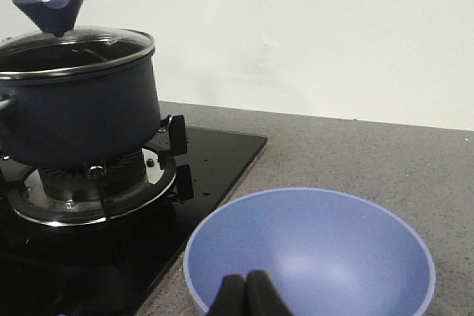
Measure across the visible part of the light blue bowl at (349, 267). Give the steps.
Actual span ≈ 14.6 cm
Opposite edges: (201, 222), (423, 313)
Span in pixels = √((423 - 201)² + (313 - 222)²) = 240 px
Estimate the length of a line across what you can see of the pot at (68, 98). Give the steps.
Actual span ≈ 13.0 cm
Opposite edges: (61, 31), (71, 166)
Span in pixels = √((71 - 61)² + (166 - 31)²) = 135 px
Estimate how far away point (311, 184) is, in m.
0.465
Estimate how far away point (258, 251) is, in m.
0.328
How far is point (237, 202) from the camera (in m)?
0.315
